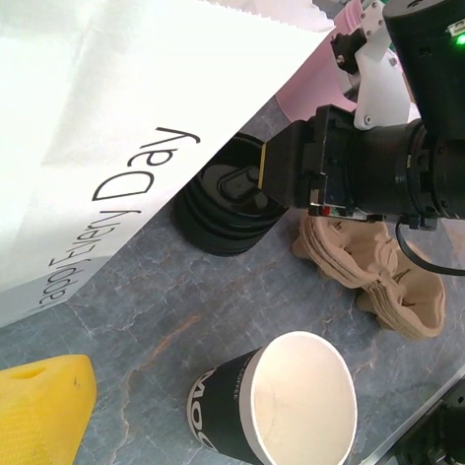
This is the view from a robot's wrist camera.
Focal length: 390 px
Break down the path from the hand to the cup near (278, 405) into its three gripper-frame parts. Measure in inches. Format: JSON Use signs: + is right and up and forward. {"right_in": 0.0, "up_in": -7.6, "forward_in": 5.9}
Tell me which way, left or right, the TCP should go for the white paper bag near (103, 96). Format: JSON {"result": "left"}
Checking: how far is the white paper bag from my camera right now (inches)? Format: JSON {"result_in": 3.0}
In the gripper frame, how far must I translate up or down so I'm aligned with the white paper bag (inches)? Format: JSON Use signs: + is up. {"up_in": 2.5}
